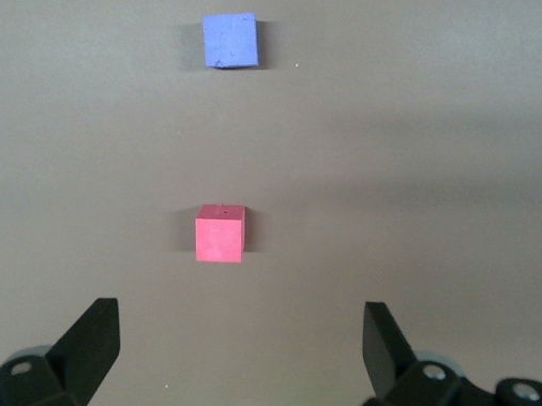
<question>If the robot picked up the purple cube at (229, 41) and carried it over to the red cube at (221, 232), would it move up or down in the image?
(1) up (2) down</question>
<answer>2</answer>
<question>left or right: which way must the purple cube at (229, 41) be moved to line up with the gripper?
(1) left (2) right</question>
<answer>2</answer>
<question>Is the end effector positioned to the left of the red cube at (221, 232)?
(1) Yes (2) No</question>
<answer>2</answer>
